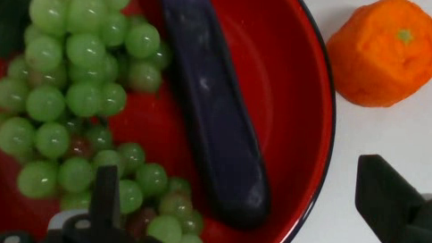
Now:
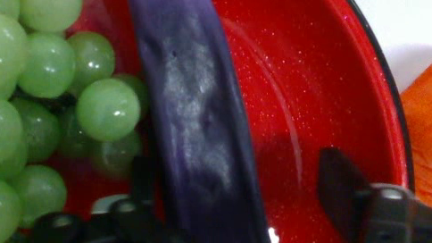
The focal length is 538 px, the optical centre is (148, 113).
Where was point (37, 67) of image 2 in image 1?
[108, 26]
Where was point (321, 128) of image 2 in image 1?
[278, 61]
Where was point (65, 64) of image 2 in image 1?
[122, 27]
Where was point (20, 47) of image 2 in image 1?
[103, 9]
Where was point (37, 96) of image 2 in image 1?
[109, 45]
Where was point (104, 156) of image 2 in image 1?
[148, 78]
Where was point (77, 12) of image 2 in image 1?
out of view
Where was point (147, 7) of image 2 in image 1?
out of view
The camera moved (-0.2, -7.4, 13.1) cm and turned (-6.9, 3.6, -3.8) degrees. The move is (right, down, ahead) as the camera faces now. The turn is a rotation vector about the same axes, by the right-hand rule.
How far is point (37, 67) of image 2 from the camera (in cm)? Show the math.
In image 1: (108, 26)
Lens distortion: small
With the camera's turn undone = (108, 26) rotated by (6.9, -3.6, 3.8) degrees = (80, -47)
Parallax in y = -47 − 67 = -114 px
Pixels from centre = -47 − 113 = -160 px
Depth = (focal length × move down − pixels from centre × move ahead) / parallax = (538 × (-7.4) − (-160) × 13.1) / (-114) = (-3981.2 − (-2096)) / (-114) = -1885.2 / (-114) = 16.5 cm
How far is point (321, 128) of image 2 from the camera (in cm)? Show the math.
In image 1: (278, 61)
Lens distortion: small
With the camera's turn undone = (278, 61) rotated by (6.9, -3.6, 3.8) degrees = (250, 3)
Parallax in y = 3 − 128 = -125 px
Pixels from centre = 3 − 113 = -110 px
Depth = (focal length × move down − pixels from centre × move ahead) / parallax = (538 × (-7.4) − (-110) × 13.1) / (-125) = (-3981.2 − (-1441)) / (-125) = -2540.2 / (-125) = 20.3 cm
